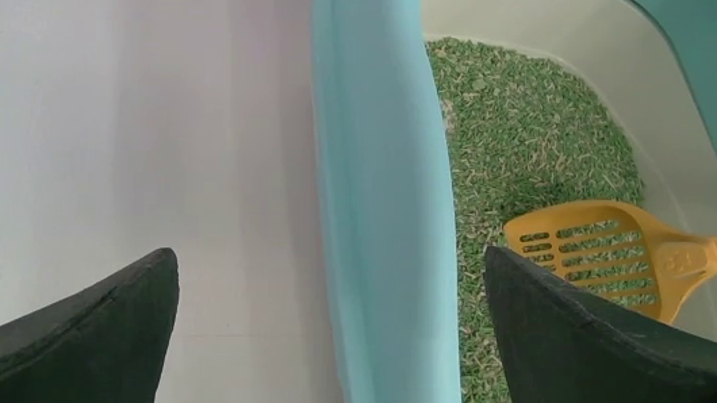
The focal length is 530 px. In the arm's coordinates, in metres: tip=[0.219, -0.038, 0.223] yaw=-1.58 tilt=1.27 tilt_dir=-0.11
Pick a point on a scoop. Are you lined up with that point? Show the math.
Scoop: pixel (618, 256)
Spot straight below the gripper: (243, 340)
Error right in the image ≈ 0.243 m
Error up in the image ≈ 0.052 m
Image right, in the arm's axes = (cos(yaw), sin(yaw)) = (cos(-1.58), sin(-1.58)) = (-0.009, -1.000)
Image up, in the arm's axes = (-sin(yaw), cos(yaw)) = (1.000, -0.009)
Move = error right × image right + error up × image up = 0.243 × (-0.009, -1.000) + 0.052 × (1.000, -0.009) = (0.050, -0.243) m
Goal = tip + move = (0.219, -0.038) + (0.050, -0.243) = (0.269, -0.281) m
Distance to move = √(0.050² + (-0.243)²) = 0.248 m
Lined up (within 0.02 m)? 0.248 ≥ 0.02, so no
